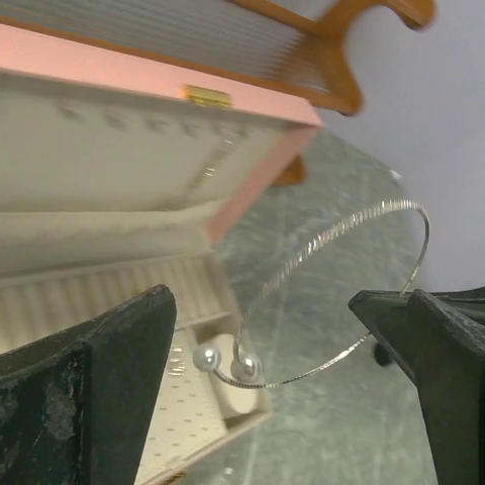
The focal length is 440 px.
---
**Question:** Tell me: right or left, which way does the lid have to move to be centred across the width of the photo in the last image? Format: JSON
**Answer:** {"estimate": "right"}

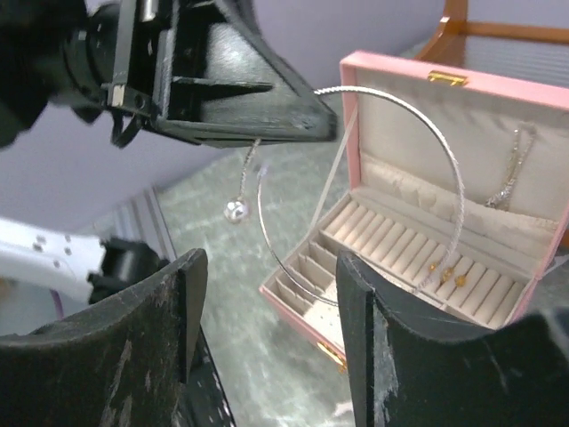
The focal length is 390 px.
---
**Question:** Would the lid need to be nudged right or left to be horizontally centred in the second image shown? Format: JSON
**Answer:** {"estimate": "left"}

